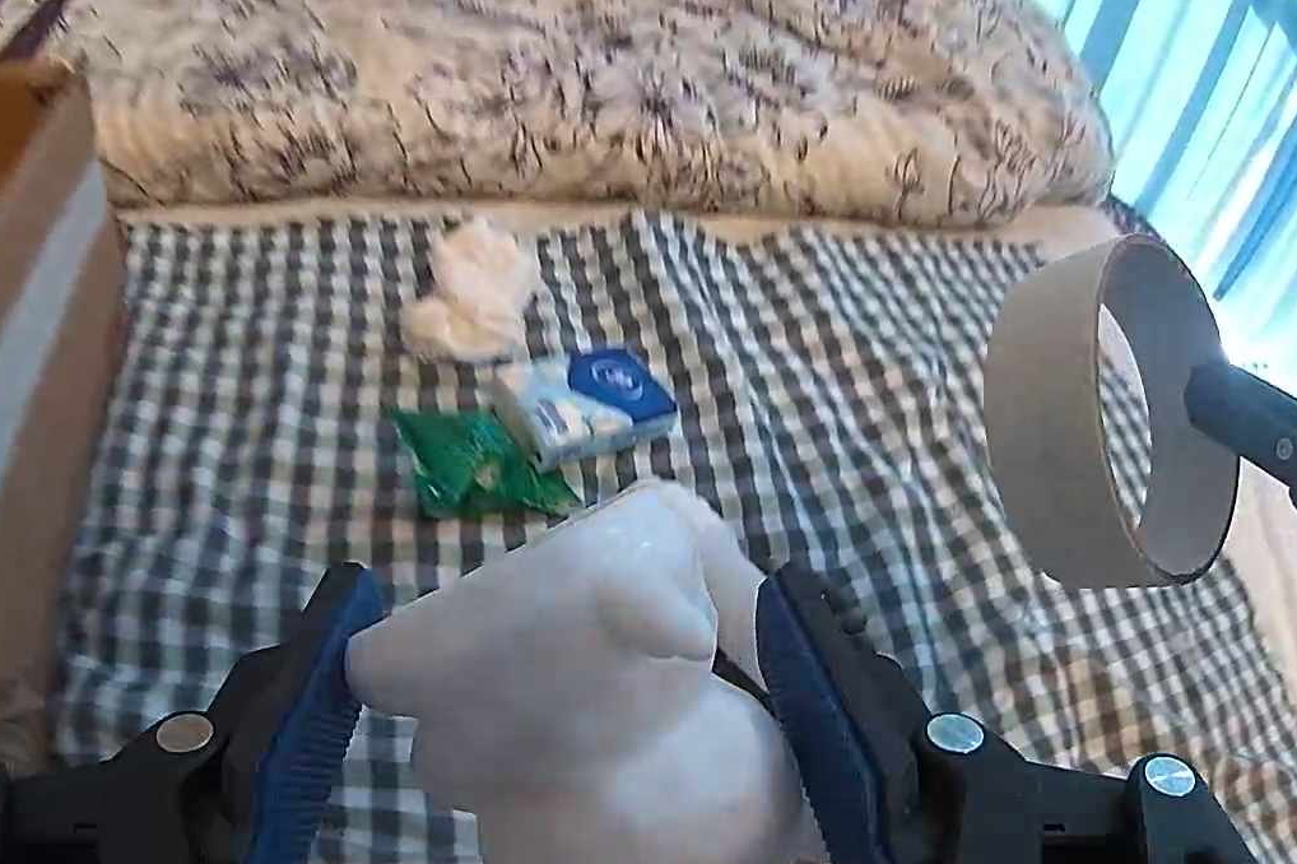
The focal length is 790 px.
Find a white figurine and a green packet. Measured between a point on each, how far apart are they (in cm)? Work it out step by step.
White figurine: pixel (610, 771), depth ~ 7.4 cm
Green packet: pixel (477, 465), depth ~ 30.7 cm
Difference in the image plane ~ 4.0 cm
Depth difference = 30.7 - 7.4 = 23.3 cm
Straight-line distance = sqrt(difference in the image plane**2 + depth difference**2) = sqrt(4.0**2 + 23.3**2) = 23.6 cm
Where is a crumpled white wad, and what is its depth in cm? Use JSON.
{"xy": [477, 293], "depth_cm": 36.8}
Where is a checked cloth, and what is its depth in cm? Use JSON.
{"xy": [852, 402], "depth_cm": 40.4}
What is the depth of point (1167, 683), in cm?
28.7
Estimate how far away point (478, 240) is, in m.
0.39
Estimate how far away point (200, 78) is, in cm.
43.3
